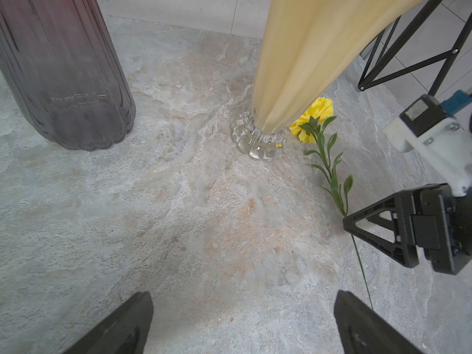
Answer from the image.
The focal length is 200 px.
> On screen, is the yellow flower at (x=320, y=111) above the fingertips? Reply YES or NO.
YES
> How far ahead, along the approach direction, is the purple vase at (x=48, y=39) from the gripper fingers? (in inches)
4.3 in
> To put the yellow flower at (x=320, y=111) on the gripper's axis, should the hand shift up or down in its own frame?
Up
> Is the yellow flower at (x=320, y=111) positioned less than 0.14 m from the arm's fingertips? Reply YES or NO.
NO
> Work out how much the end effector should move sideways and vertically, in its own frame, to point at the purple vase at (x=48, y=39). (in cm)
Left 14.0 cm; up 11.0 cm
